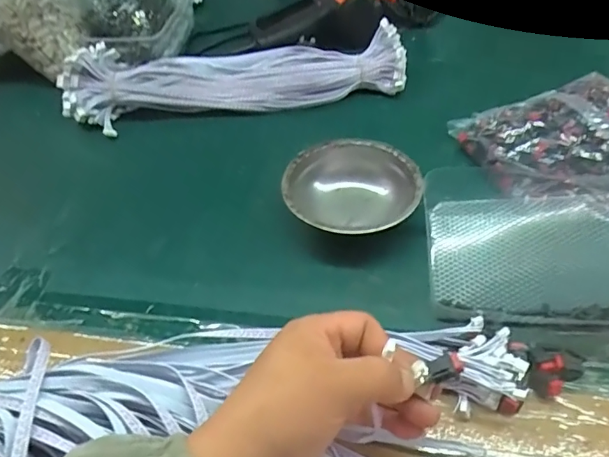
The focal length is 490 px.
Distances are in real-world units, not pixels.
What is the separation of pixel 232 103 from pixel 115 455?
1.406 ft

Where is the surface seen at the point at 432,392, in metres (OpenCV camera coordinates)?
(0.075, 0.095, 0.288)

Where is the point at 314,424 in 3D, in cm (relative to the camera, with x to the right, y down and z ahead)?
(0.5, 10.3, 26.1)

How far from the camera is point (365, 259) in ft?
1.397

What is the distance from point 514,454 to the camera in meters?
0.326

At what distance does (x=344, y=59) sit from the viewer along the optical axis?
609mm

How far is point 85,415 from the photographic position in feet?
1.038

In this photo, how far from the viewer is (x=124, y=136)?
0.581m

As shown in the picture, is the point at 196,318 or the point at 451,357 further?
the point at 196,318

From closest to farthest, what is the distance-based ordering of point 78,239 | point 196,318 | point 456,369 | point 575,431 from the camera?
point 456,369 → point 575,431 → point 196,318 → point 78,239

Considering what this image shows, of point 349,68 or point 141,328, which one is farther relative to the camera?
point 349,68

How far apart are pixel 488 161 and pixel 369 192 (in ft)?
0.401

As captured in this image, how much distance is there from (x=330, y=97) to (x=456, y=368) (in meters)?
0.404

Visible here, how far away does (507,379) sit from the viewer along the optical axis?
0.328m

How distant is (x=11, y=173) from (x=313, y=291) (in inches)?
21.87

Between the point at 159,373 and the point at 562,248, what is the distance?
1.106 ft

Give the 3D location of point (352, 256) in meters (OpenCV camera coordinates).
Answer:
(0.042, 0.025, 0.431)

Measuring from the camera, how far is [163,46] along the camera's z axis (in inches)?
25.51

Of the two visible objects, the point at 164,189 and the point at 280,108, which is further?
the point at 280,108

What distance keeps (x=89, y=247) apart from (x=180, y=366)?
0.572 ft

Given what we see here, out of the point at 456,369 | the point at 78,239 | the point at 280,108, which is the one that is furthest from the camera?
the point at 280,108

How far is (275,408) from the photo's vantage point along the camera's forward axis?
0.261m

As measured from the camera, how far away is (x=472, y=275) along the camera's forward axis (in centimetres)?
41.3
